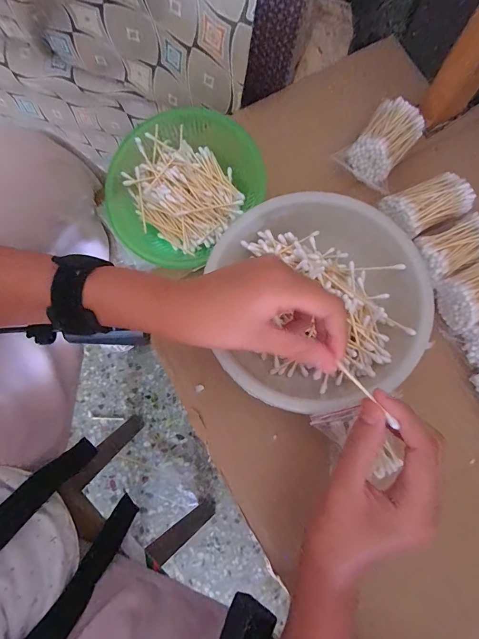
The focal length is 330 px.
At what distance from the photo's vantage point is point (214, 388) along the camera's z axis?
1.116ft

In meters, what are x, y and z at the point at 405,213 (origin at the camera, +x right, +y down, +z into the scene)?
(0.165, -0.106, 0.330)

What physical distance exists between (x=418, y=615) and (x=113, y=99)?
0.748 m

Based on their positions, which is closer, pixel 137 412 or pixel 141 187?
pixel 141 187

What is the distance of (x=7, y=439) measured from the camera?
13.65 inches

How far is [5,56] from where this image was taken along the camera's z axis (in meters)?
0.482

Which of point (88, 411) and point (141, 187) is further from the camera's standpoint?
point (88, 411)

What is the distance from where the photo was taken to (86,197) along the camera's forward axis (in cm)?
33.9

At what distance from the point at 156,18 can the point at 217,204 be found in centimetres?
21.6

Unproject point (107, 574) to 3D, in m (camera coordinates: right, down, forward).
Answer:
(-0.152, 0.294, 0.383)

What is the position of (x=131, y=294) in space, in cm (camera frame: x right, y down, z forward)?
(-7.9, -1.8, 24.3)

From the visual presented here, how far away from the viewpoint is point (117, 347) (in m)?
0.714

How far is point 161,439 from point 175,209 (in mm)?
572

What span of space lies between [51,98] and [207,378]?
538 millimetres

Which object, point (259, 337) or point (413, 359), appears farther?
point (413, 359)

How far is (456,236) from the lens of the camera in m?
0.331

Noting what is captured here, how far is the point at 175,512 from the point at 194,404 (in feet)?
1.670

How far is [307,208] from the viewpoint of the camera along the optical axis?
31.8 cm

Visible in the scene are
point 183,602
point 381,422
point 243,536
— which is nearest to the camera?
point 381,422

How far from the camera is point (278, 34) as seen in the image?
34.2 cm

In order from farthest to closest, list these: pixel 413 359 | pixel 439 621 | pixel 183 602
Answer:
pixel 183 602, pixel 439 621, pixel 413 359

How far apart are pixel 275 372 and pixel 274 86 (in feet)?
1.106

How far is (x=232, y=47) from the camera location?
1.099 ft
